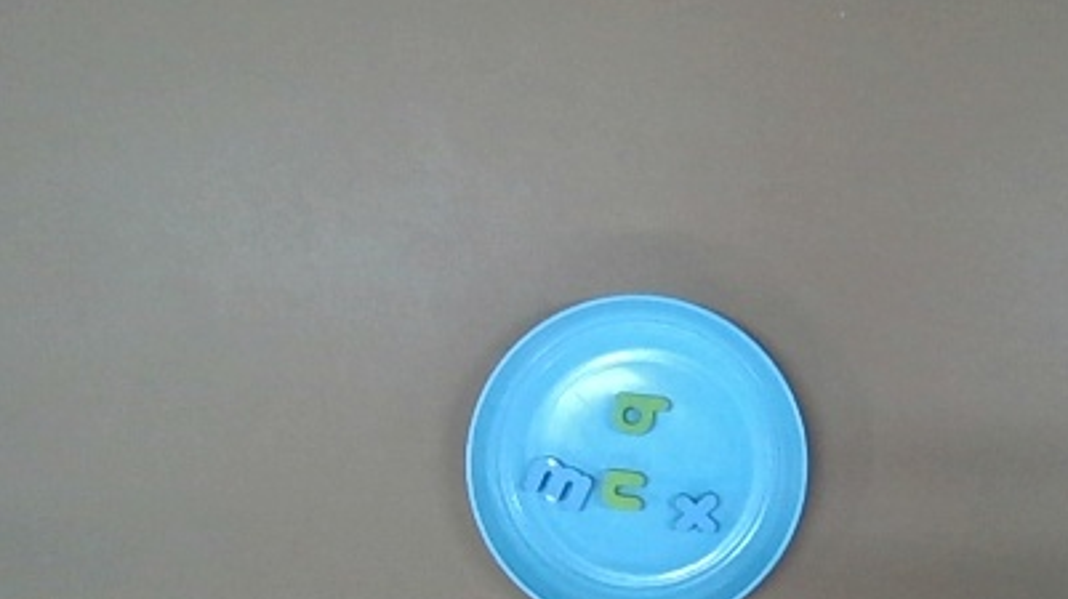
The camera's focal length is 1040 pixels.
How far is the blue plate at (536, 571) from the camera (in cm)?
60.8
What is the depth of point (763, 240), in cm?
62.3
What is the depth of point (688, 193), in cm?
62.3
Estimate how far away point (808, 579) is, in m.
0.630
